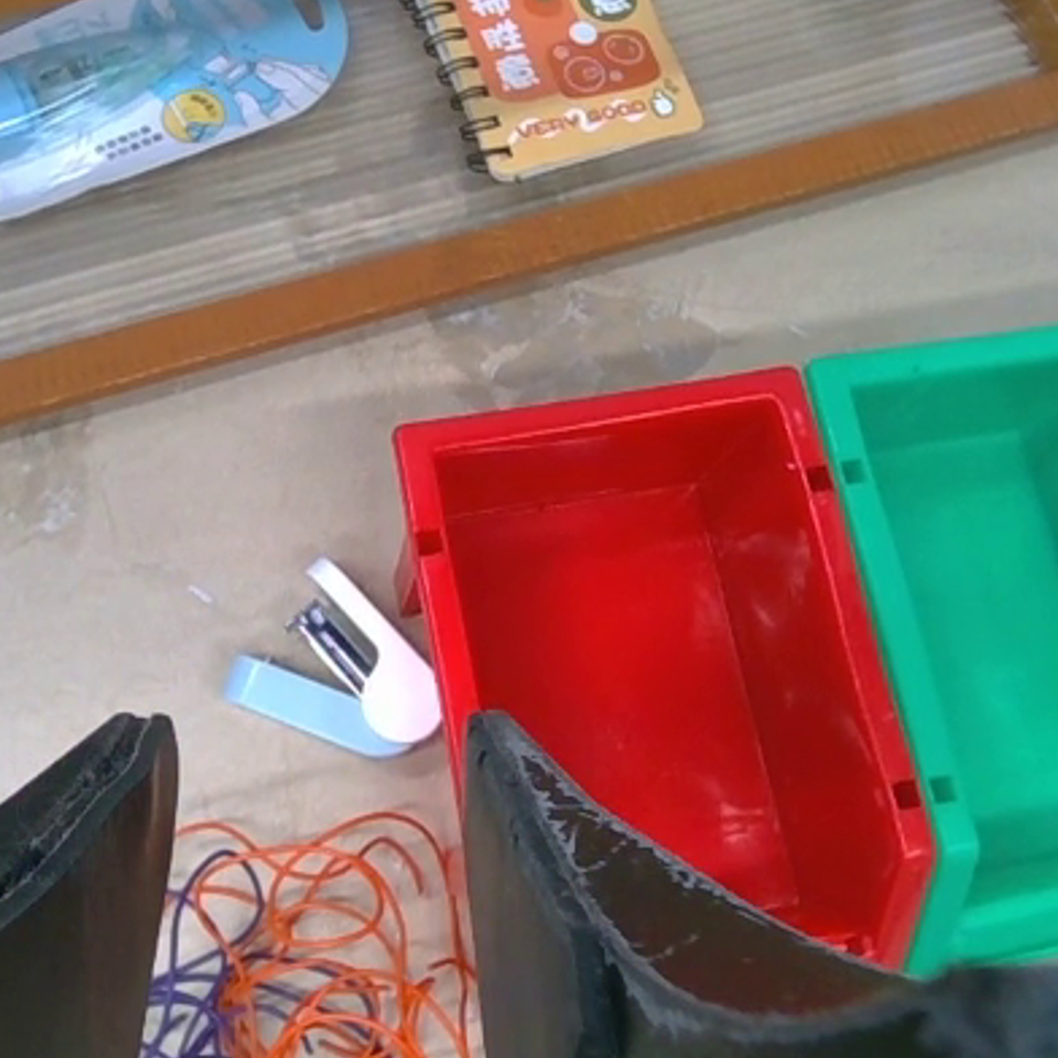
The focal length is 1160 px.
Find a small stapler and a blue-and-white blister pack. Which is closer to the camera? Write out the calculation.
Small stapler: at (371, 719), depth ≈ 35.5 cm
Blue-and-white blister pack: at (171, 66), depth ≈ 41.3 cm
Comparison: 35.5 < 41.3
Closer to the camera: small stapler
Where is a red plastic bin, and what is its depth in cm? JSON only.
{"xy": [632, 578], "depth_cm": 39.4}
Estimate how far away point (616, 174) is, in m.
0.426
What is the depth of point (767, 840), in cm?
37.4
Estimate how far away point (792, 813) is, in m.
0.365
